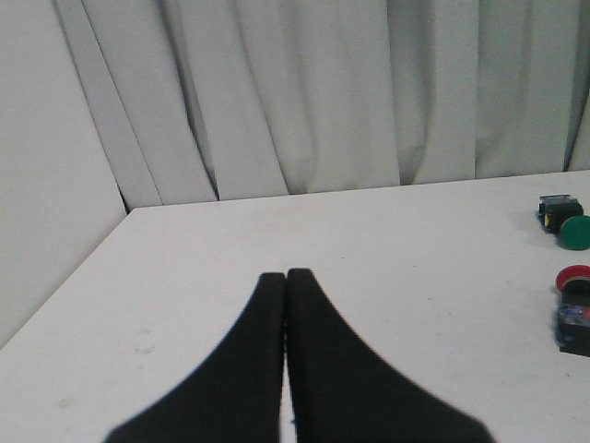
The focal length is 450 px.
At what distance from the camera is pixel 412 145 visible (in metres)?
0.656

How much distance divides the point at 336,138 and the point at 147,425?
615 millimetres

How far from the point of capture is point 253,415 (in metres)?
0.063

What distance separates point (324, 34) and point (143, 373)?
0.452 meters

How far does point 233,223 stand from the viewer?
0.724 m

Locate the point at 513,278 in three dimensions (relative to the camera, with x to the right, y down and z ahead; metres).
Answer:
(0.238, 0.084, 0.497)

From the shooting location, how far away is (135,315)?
53.2 centimetres

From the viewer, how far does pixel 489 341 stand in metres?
0.416

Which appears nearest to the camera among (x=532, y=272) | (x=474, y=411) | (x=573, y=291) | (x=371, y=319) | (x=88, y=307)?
(x=474, y=411)

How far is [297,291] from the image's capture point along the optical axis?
0.352ft

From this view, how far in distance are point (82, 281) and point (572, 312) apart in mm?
582

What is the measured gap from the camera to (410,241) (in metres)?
0.598

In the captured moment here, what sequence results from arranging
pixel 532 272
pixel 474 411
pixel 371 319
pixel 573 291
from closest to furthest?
pixel 474 411 < pixel 573 291 < pixel 371 319 < pixel 532 272

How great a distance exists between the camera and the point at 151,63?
25.99 inches

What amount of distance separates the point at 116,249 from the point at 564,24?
2.240 ft

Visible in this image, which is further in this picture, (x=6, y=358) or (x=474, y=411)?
(x=6, y=358)

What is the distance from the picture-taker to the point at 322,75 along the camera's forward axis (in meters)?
0.616

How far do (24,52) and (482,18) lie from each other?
0.582 metres

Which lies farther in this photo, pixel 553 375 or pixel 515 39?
pixel 515 39

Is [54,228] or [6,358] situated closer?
[6,358]

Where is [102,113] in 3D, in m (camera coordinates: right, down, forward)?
(-0.302, -0.136, 0.713)

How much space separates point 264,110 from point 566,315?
1.522 feet

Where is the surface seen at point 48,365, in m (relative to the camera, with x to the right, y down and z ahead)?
(-0.258, 0.171, 0.475)
